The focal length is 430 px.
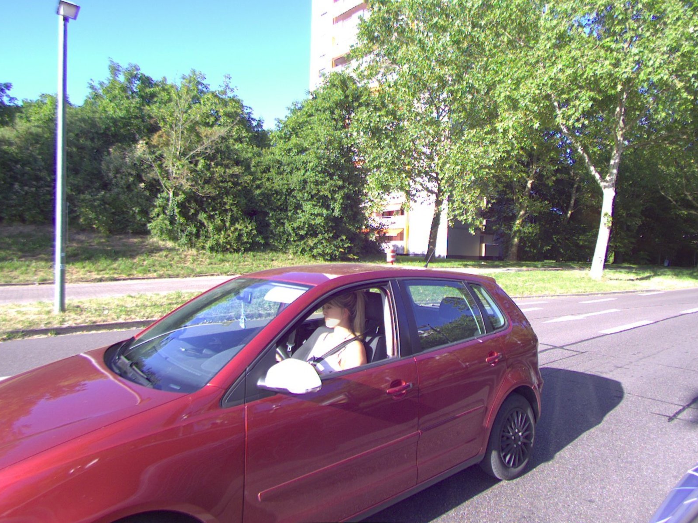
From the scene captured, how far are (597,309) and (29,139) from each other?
24.5 metres

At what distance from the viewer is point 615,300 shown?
15161 mm

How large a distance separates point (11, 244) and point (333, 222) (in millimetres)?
13296

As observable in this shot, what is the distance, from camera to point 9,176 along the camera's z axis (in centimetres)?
1811

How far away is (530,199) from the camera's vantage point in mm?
35503

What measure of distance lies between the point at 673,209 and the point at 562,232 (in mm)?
17779

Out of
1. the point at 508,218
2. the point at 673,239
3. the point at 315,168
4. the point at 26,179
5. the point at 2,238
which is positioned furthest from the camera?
the point at 673,239

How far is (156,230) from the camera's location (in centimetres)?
1871

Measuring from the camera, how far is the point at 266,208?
22.0 metres

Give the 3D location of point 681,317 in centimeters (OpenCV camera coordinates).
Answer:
(858, 139, 1111)

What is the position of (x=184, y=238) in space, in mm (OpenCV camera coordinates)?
(-7209, -967, 19066)

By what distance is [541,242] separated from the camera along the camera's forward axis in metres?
37.8

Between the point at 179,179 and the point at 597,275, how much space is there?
20339 millimetres

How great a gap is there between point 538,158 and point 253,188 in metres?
24.9

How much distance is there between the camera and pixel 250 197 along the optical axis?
861 inches

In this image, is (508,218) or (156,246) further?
(508,218)

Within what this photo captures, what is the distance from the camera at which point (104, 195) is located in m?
19.0

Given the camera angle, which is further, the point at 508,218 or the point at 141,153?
the point at 508,218

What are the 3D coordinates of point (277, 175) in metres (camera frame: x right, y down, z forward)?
(-3.72, -4.31, 22.51)

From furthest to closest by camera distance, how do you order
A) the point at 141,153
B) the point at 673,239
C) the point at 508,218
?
the point at 673,239 > the point at 508,218 > the point at 141,153

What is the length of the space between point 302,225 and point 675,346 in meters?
16.7

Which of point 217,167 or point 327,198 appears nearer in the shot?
point 217,167

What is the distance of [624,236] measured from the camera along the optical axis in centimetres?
4226
